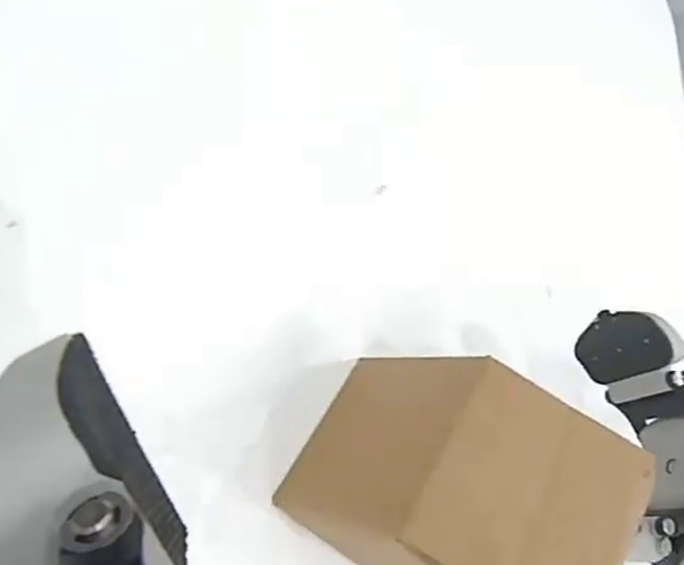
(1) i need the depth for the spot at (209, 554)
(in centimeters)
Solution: The picture puts the spot at (209, 554) at a depth of 23.6 cm.
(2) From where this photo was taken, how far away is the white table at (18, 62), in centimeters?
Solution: Seen from the camera, the white table at (18, 62) lies at a depth of 21.7 cm.
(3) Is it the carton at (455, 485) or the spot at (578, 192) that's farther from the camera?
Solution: Between the carton at (455, 485) and the spot at (578, 192), the more distant from the lens is the spot at (578, 192).
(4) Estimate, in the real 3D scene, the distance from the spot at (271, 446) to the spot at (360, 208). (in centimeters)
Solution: The distance of the spot at (271, 446) from the spot at (360, 208) is about 12.3 cm.
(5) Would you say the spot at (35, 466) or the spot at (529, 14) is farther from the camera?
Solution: Given the spot at (35, 466) and the spot at (529, 14), the farther one from the lens is the spot at (529, 14).
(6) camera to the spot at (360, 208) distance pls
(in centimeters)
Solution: The spot at (360, 208) is at a depth of 30.3 cm.
